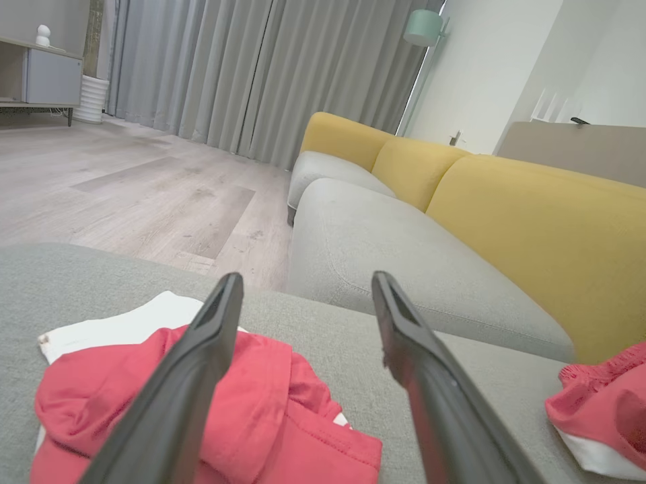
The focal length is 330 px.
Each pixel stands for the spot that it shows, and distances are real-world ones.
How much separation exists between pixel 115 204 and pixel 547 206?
1.565 metres

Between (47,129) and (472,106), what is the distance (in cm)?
278.5

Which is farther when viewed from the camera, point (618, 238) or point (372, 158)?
point (372, 158)

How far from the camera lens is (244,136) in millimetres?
3435

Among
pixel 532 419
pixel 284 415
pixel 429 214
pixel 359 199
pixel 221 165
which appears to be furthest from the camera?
pixel 221 165

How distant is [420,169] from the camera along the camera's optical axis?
180.9 cm

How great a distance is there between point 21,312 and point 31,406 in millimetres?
103

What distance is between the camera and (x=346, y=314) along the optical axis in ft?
1.300

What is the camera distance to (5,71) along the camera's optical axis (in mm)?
1755

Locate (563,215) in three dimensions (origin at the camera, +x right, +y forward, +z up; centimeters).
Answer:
(62.8, 88.2, 6.9)

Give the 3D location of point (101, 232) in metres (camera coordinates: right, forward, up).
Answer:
(-0.776, 1.106, 0.035)

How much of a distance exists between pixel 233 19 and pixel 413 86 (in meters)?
1.853

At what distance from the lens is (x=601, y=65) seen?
63.65 inches

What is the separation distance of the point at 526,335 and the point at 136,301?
674mm

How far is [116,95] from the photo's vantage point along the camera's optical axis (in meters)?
3.164

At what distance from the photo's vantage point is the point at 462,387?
2.64 inches

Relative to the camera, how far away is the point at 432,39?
280.6 centimetres

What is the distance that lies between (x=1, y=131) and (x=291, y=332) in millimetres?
2406

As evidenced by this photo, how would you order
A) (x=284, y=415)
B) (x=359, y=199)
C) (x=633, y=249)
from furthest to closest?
1. (x=359, y=199)
2. (x=633, y=249)
3. (x=284, y=415)

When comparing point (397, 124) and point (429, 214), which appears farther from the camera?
point (397, 124)

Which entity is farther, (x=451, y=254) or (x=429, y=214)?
(x=429, y=214)

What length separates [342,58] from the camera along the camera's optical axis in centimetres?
328.9

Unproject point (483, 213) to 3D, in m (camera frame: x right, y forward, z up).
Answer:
(0.575, 1.213, 0.102)
